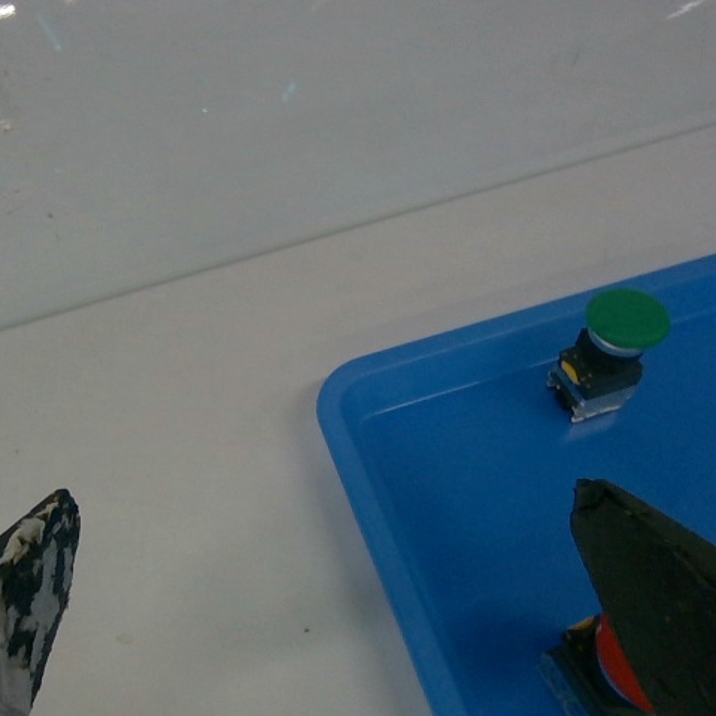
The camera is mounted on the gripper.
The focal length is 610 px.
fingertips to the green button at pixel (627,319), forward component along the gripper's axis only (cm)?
19.2 cm
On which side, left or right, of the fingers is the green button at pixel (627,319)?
right
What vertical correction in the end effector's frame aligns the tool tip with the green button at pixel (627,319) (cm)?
down 5.6 cm
